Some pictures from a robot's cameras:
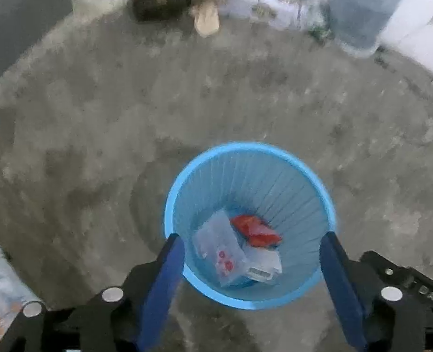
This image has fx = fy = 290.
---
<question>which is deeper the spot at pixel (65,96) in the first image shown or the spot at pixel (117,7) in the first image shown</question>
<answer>The spot at pixel (117,7) in the first image shown</answer>
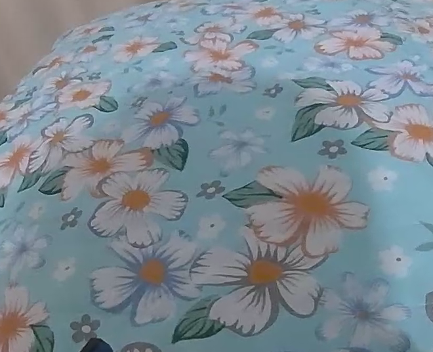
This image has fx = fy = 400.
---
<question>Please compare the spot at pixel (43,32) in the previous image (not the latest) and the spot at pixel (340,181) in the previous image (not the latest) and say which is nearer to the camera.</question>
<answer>The spot at pixel (340,181) in the previous image (not the latest)</answer>
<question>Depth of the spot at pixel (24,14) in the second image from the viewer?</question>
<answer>116.2 centimetres</answer>
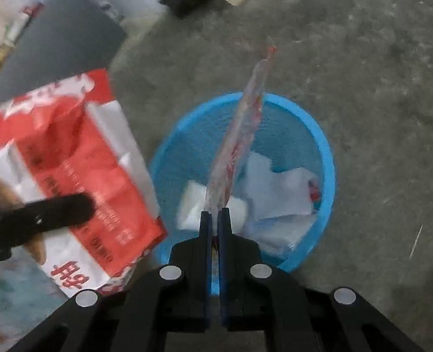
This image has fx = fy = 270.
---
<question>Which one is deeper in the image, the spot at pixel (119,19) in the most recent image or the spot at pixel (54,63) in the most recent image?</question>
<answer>The spot at pixel (119,19) in the most recent image</answer>
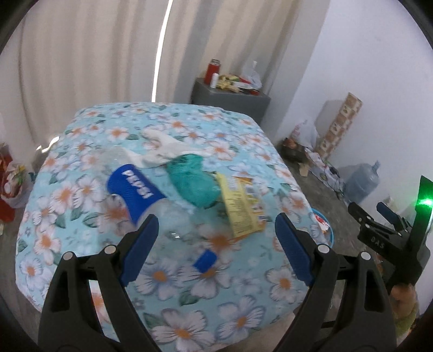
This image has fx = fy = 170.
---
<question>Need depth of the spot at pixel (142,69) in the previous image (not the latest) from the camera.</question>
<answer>88.5 centimetres</answer>
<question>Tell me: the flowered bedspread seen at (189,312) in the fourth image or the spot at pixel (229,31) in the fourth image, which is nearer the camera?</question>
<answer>The flowered bedspread seen at (189,312) in the fourth image</answer>
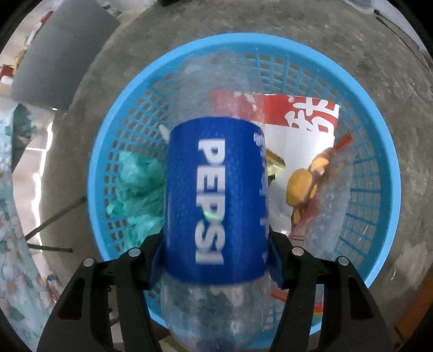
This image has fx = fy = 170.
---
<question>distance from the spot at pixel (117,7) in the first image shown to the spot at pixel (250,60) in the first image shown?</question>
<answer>56.9 centimetres</answer>
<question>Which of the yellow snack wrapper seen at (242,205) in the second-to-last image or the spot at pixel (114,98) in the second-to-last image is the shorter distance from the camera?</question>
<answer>The yellow snack wrapper seen at (242,205) in the second-to-last image</answer>
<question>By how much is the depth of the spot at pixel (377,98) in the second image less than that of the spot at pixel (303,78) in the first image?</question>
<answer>54.8 centimetres</answer>
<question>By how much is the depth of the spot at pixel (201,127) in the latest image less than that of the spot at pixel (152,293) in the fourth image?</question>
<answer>7.9 centimetres</answer>
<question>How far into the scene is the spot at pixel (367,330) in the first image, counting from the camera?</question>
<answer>6.7 centimetres</answer>
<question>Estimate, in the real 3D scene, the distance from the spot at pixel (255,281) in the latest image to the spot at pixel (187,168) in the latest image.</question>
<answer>6.4 centimetres</answer>
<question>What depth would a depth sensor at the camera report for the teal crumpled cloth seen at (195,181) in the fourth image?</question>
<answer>24.4 centimetres</answer>
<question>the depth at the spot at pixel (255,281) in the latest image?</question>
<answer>7.1 centimetres</answer>
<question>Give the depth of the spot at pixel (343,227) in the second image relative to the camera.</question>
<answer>21.4 centimetres</answer>
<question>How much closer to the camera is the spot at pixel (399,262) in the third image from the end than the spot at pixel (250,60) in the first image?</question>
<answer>48.2 centimetres</answer>
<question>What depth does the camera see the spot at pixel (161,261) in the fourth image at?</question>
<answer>18.7 centimetres</answer>
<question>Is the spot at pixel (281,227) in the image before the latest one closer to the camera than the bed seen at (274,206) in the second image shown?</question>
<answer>Yes</answer>
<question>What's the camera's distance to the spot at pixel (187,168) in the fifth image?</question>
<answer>7.4 centimetres</answer>
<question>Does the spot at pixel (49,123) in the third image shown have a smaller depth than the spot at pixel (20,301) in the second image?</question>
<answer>Yes</answer>
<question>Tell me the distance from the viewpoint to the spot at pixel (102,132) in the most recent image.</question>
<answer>10.5 centimetres</answer>
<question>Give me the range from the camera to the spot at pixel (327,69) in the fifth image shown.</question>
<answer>7.8 centimetres</answer>
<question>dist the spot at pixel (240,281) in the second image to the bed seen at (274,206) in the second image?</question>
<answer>5.3 centimetres</answer>
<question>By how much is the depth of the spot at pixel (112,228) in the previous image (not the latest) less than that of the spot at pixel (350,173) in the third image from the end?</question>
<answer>25.5 centimetres</answer>
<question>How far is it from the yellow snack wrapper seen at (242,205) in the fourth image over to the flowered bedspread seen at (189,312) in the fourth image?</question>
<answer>16.6 centimetres</answer>
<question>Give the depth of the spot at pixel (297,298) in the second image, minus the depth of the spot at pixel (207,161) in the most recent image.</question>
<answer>11.7 centimetres</answer>
